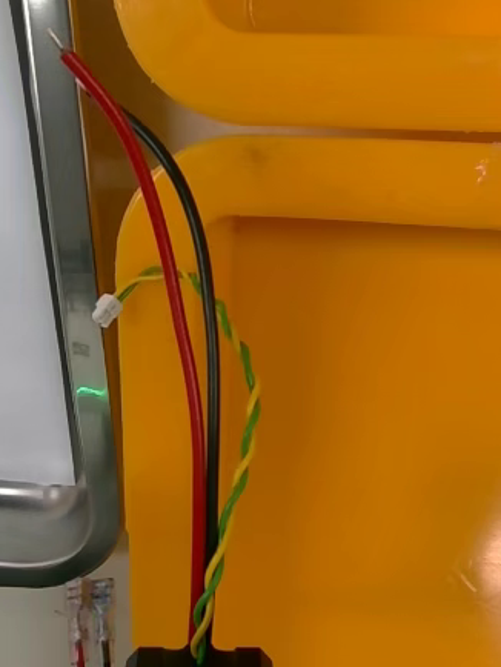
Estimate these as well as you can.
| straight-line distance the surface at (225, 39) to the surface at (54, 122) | 59 mm |
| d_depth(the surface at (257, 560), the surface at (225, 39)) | 120 mm |
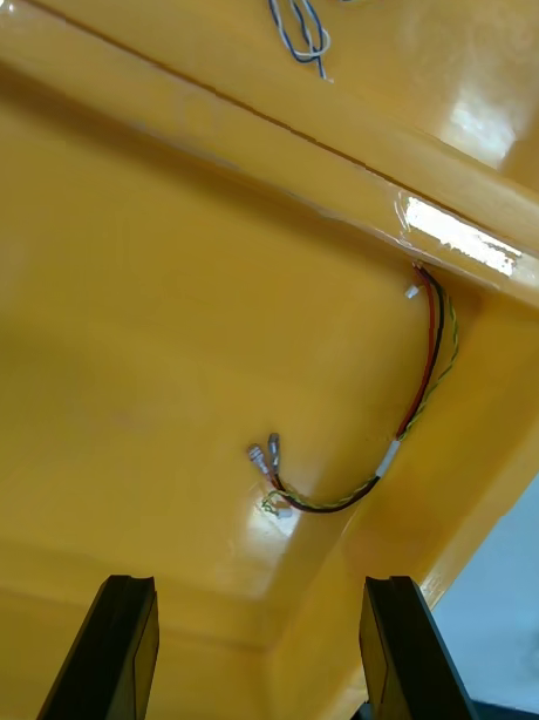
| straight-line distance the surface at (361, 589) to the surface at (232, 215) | 201 mm |
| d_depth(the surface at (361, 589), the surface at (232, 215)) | 45 mm |
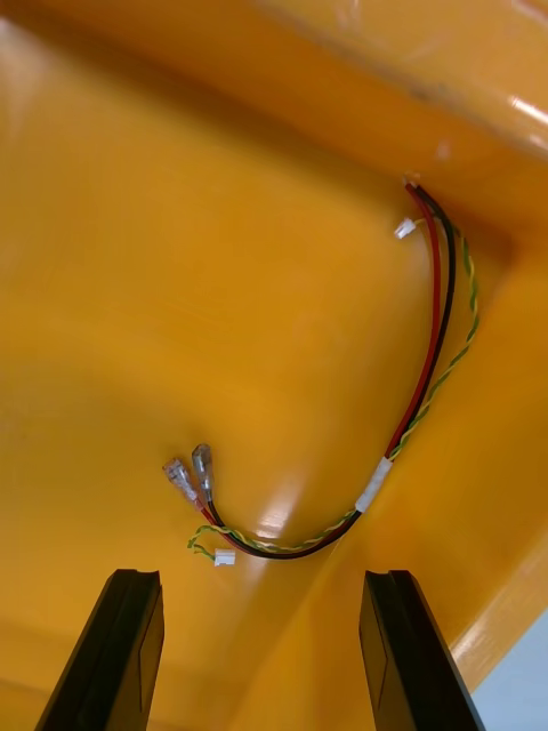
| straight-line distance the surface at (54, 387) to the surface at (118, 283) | 45 mm |
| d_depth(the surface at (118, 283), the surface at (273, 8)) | 78 mm |
